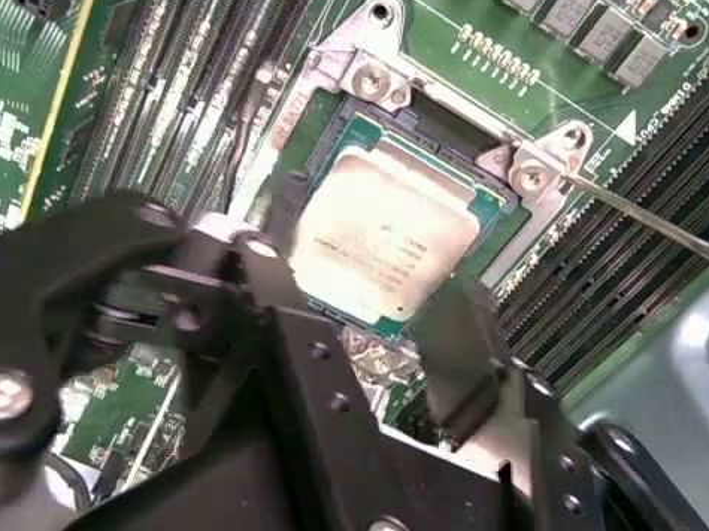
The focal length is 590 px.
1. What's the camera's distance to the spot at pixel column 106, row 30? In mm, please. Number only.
118
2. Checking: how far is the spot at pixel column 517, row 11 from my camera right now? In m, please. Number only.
0.134
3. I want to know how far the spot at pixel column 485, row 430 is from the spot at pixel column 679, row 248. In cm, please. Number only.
8.5
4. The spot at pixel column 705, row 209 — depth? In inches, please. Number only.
6.1
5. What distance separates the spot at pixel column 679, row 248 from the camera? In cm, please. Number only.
16.2
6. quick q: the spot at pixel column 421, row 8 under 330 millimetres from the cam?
Yes.
